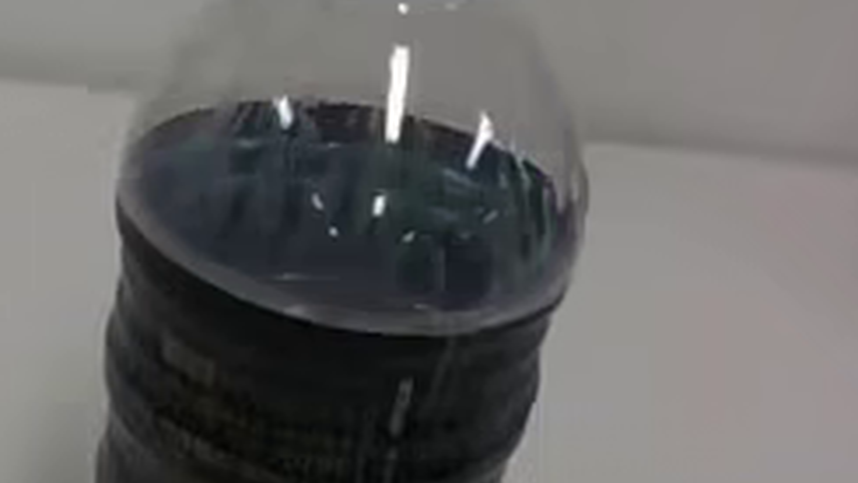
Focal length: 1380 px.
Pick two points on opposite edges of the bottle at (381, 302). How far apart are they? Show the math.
Real size ≈ 6.5 cm
Edge pixels: (116, 222), (541, 351)
Apparent size = √((541 - 116)² + (351 - 222)²) = 444 px
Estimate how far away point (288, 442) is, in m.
0.192
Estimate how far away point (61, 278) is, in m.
0.399
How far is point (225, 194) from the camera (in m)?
0.182
